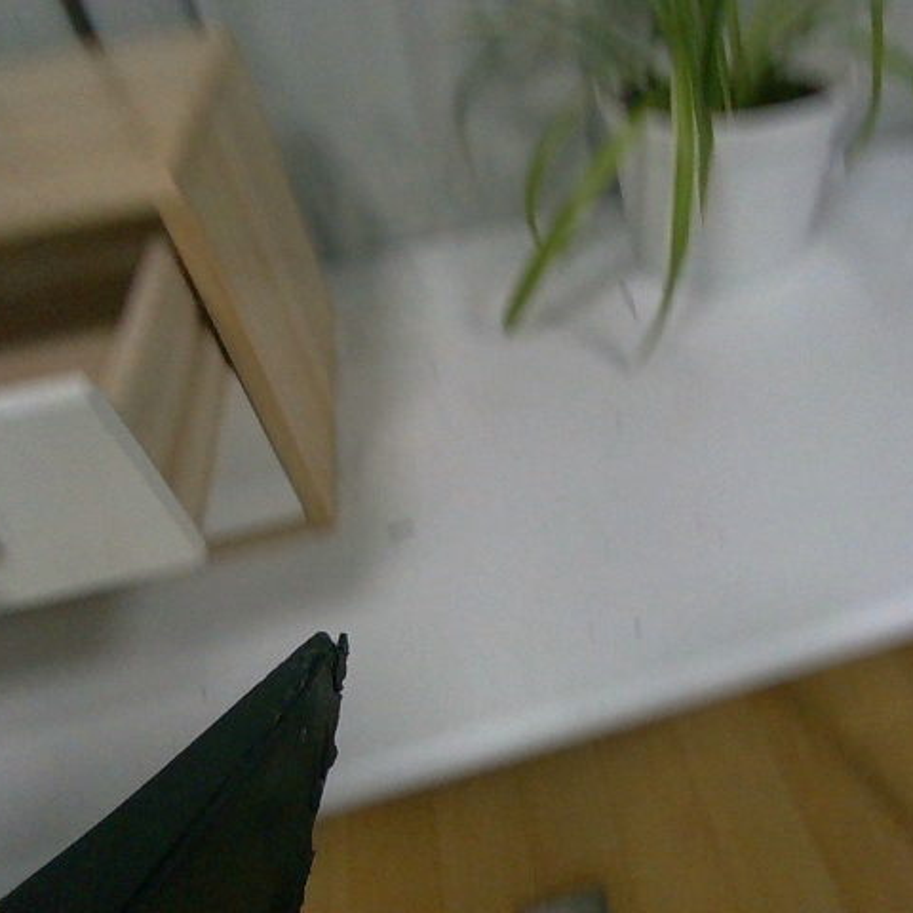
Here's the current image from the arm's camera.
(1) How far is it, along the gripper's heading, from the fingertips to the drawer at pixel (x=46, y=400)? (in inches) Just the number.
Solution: 4.2
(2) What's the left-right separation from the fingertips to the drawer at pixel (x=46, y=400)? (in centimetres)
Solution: 14.5 left
